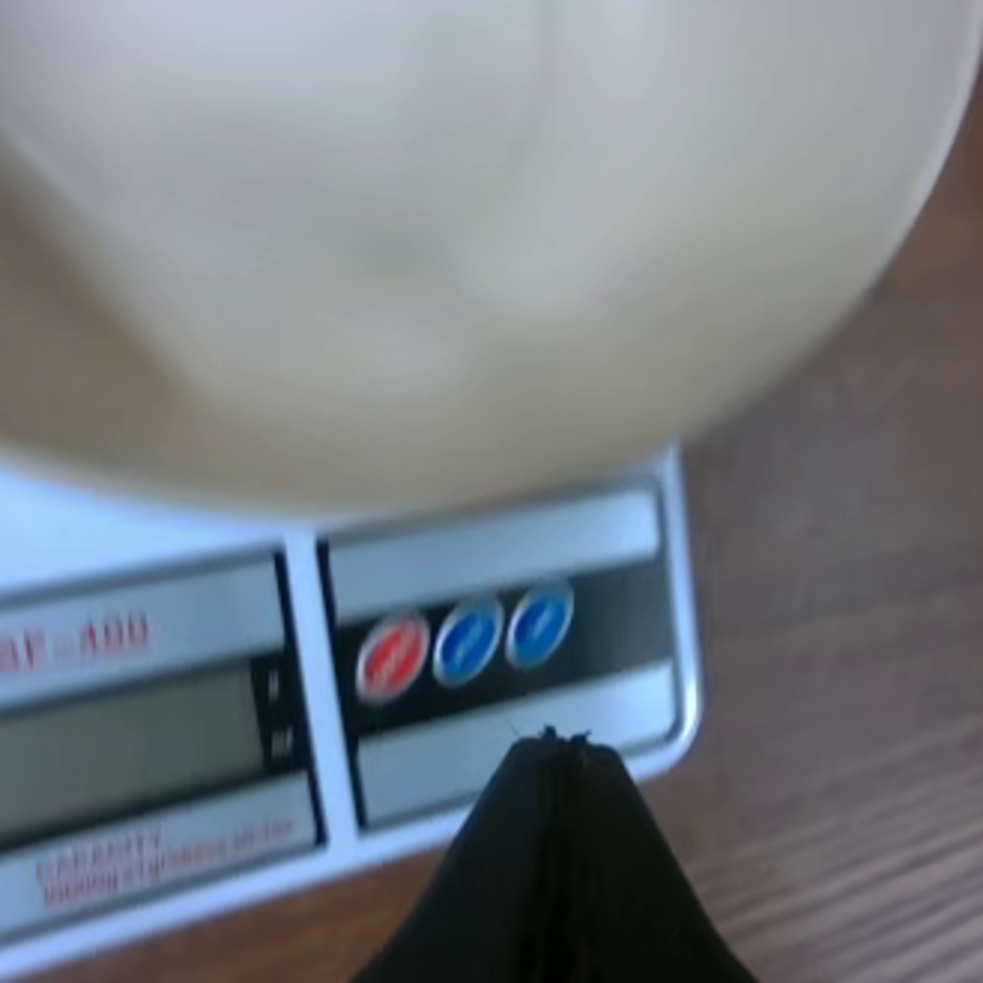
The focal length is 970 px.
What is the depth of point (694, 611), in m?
0.218
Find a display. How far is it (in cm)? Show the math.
Pixel: (67, 763)
Edge pixels: (73, 702), (105, 814)
Apparent size = sqrt((105 - 73)^2 + (814 - 702)^2) = 116 px
Actual size ≈ 1.9 cm
Distance = focal length * actual size / apparent size = 970 * 1.9 / 116 = 15.9 cm
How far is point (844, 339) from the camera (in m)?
0.238
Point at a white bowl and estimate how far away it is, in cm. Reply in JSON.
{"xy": [306, 207], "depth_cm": 15.4}
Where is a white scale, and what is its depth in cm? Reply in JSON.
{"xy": [144, 712], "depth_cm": 15.7}
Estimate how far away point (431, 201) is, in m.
0.161
